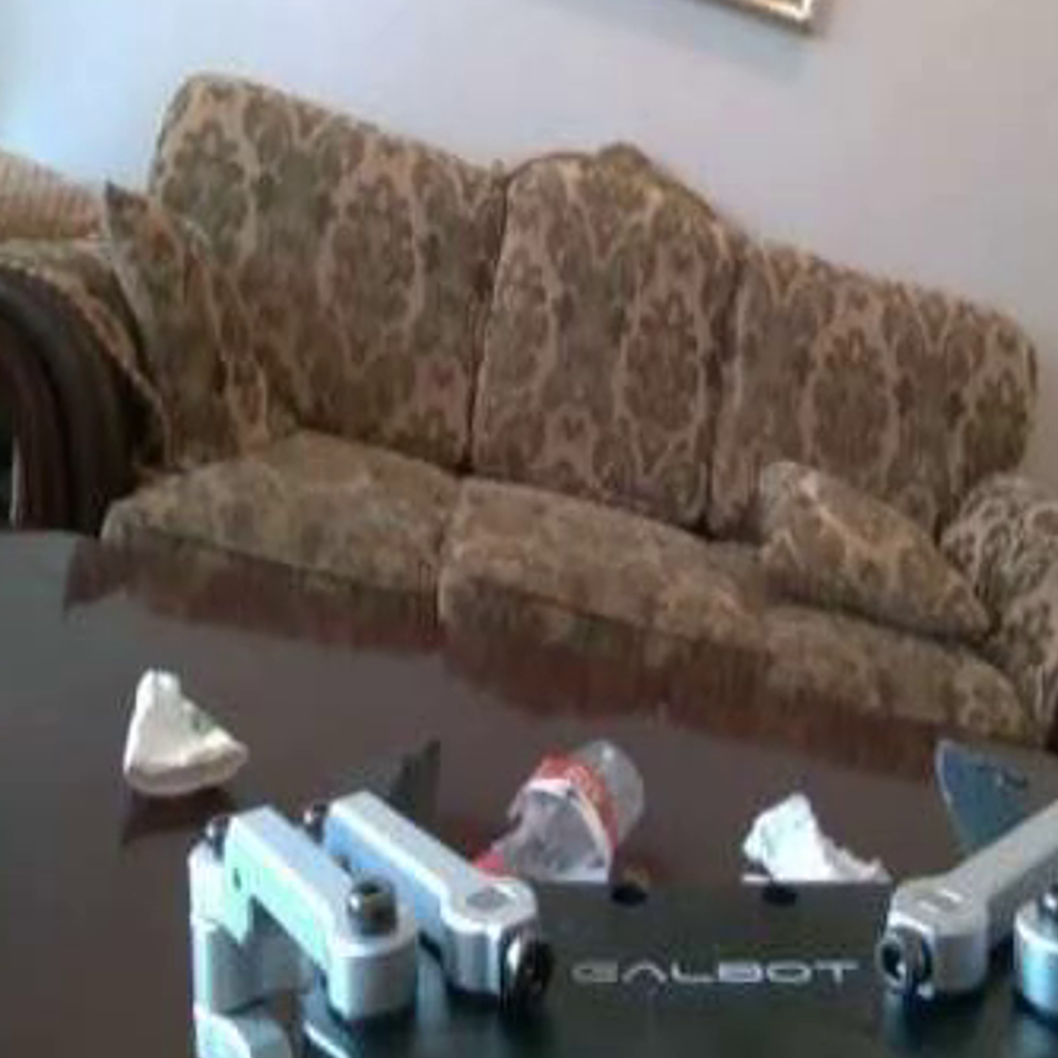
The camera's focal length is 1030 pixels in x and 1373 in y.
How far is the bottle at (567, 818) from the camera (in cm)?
83.5
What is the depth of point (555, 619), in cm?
169.0
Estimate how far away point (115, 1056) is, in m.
0.599
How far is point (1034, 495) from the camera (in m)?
2.273
